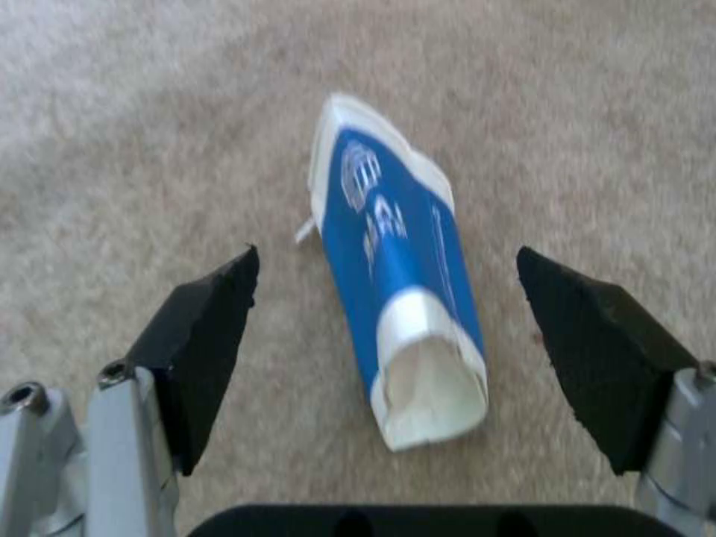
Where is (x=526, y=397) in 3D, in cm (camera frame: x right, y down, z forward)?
(7.8, 4.5, 16.7)

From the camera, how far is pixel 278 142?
262mm

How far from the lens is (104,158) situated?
0.261 m

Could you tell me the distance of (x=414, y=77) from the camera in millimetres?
307

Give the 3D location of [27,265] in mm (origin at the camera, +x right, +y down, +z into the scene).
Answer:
(-193, -1, 210)

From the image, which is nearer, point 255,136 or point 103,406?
point 103,406

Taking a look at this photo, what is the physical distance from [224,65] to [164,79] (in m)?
0.052

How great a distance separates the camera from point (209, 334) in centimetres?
9.4

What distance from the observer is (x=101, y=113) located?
0.289 meters

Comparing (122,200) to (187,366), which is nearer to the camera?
(187,366)

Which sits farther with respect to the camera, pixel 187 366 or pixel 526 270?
pixel 526 270

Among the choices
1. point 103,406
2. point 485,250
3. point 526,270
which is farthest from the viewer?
point 485,250

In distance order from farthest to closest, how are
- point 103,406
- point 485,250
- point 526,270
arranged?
point 485,250, point 526,270, point 103,406

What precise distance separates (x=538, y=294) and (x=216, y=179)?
0.207m

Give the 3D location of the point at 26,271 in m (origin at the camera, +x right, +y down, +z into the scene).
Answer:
(-0.191, 0.002, 0.207)

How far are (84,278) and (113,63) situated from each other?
20.2 centimetres

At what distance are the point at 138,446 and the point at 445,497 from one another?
121 millimetres

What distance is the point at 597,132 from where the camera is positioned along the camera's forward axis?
26.1 centimetres

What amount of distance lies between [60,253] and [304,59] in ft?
0.708

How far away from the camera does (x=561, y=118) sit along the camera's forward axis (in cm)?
27.1

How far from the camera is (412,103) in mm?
288

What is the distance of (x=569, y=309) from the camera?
0.340ft
